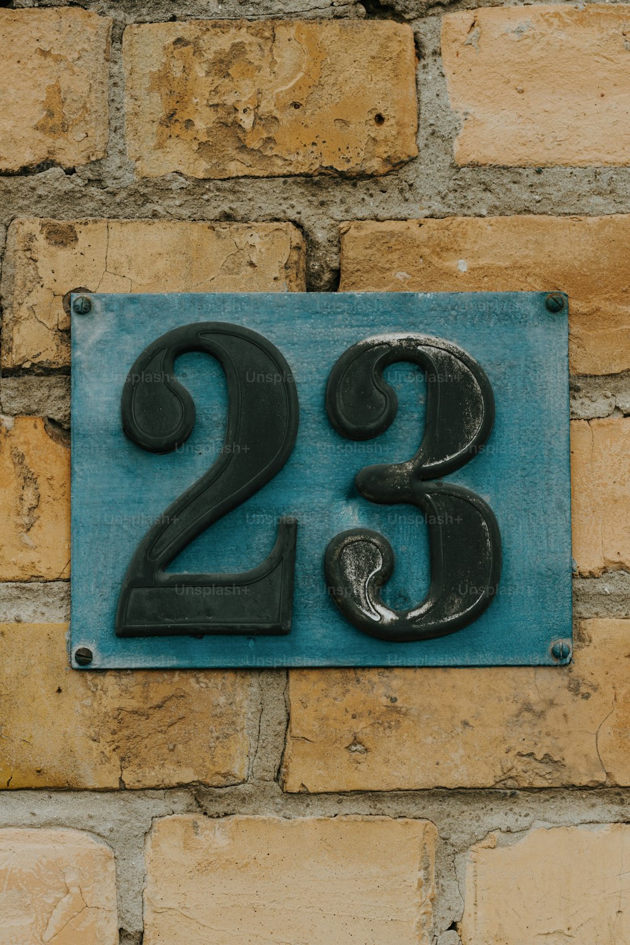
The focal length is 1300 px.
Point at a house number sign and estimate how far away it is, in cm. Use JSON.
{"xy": [320, 478], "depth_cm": 53.2}
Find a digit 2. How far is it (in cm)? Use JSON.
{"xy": [215, 489], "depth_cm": 52.6}
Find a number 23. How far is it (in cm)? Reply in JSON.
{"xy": [266, 458], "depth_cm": 52.6}
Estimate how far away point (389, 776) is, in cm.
53.0
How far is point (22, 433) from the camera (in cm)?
53.9
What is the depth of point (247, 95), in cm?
54.1
